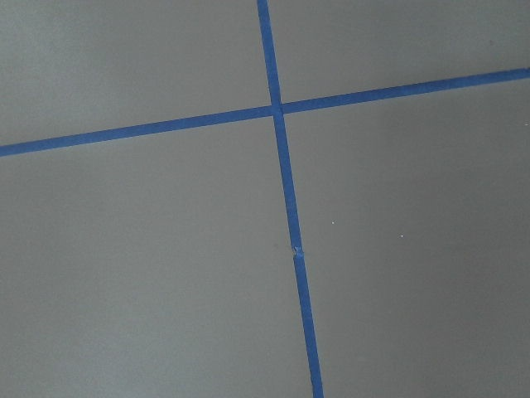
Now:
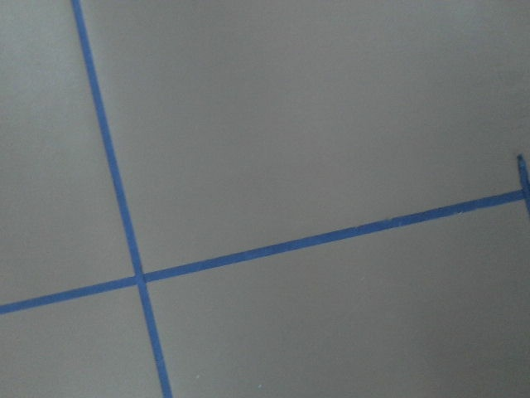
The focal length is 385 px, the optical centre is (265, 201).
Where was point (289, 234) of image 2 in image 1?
[452, 70]
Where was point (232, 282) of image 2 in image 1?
[382, 120]
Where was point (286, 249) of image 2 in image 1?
[447, 87]
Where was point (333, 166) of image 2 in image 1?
out of view
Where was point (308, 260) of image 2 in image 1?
[471, 101]
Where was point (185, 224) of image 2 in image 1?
[333, 50]
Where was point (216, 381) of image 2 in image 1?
[354, 228]
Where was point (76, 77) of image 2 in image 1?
out of view
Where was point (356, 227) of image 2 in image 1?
[527, 69]
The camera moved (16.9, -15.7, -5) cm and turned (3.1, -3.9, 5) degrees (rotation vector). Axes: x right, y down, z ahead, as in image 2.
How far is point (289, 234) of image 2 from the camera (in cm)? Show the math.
Same point in image 1: (452, 70)
Lens distortion: small
With the camera's turn undone = (452, 70) rotated by (-3.1, 3.9, -5) degrees = (470, 72)
Shift in x = 470 - 289 = 181 px
Pixels from centre = 470 - 265 = 205 px
Depth = (focal length × move right - pixels from centre × move ahead) / shift = (385 × 16.9 - 205 × (-5)) / 181 = (6506.5 - (-1025)) / 181 = 7531.5 / 181 = 41.6 cm
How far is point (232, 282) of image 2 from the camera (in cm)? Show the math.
Same point in image 1: (382, 120)
Lens distortion: small
With the camera's turn undone = (382, 120) rotated by (-3.1, 3.9, -5) degrees = (403, 129)
Shift in x = 403 - 232 = 171 px
Pixels from centre = 403 - 265 = 138 px
Depth = (focal length × move right - pixels from centre × move ahead) / shift = (385 × 16.9 - 138 × (-5)) / 171 = (6506.5 - (-690)) / 171 = 7196.5 / 171 = 42.1 cm
